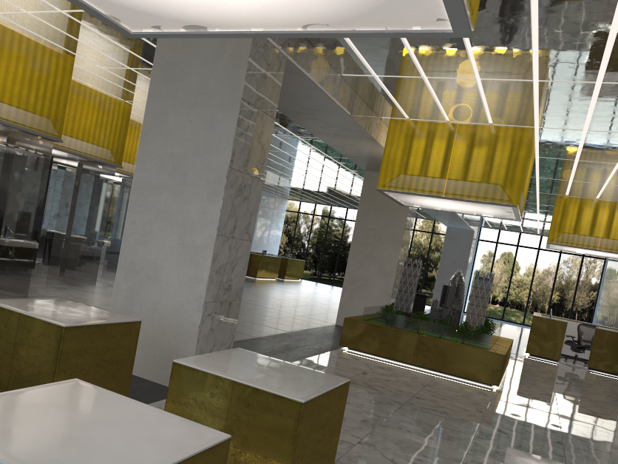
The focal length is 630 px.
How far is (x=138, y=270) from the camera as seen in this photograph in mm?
9478

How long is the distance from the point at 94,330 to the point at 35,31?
28.1 feet

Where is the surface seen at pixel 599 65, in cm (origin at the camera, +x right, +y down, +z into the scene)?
(420, -248, 1101)

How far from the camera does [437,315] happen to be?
714 inches

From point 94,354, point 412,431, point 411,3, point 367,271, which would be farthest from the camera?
point 367,271

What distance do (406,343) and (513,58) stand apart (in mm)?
7651

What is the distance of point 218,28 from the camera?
18.1ft

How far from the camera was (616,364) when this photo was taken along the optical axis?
24.7 meters

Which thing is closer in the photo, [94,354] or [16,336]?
[16,336]

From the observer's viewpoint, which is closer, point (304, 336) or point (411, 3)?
point (411, 3)

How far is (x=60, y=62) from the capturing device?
13.9 metres

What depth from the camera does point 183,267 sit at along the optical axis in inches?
364

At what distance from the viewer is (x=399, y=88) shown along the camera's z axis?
13665 millimetres

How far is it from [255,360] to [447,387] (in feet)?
29.5

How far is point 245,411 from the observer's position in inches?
217

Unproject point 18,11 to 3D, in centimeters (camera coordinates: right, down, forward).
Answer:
(-545, -426, 1128)

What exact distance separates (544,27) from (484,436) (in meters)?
6.09

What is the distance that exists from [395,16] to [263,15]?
0.99m

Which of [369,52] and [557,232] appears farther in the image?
[557,232]

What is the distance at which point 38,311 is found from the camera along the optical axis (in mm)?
6650

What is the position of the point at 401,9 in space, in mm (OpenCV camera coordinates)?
(610, -1534, 4720)

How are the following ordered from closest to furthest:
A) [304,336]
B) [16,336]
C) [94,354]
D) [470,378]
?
[16,336]
[94,354]
[470,378]
[304,336]

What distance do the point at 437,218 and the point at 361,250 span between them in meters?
16.9
